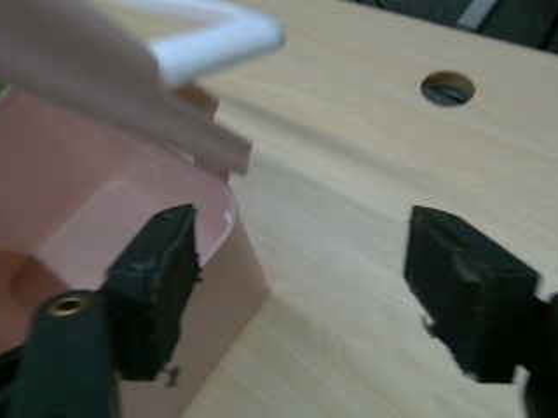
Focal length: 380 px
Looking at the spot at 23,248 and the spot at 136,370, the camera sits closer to the spot at 136,370.
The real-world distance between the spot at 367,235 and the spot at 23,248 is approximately 0.30 metres.
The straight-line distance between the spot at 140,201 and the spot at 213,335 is 0.17 metres.
